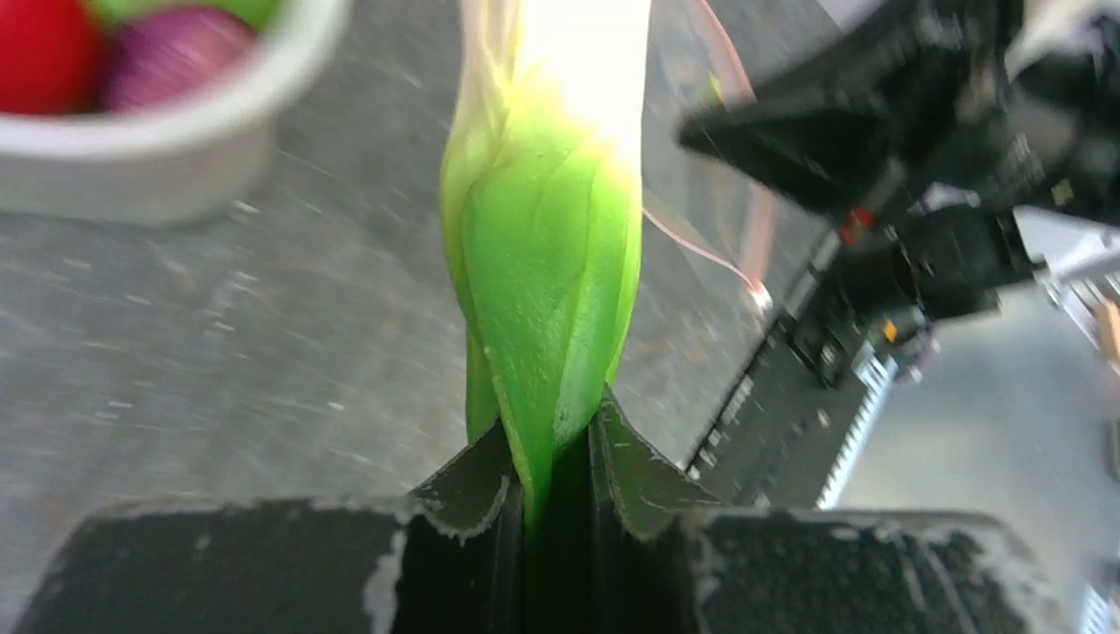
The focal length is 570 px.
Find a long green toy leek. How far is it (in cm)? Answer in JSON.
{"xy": [542, 159], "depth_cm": 12.9}
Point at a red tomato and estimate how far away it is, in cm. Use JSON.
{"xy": [52, 42], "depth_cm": 19.2}
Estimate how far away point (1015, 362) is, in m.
0.624
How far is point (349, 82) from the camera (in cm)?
37.7
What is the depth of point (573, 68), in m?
0.143
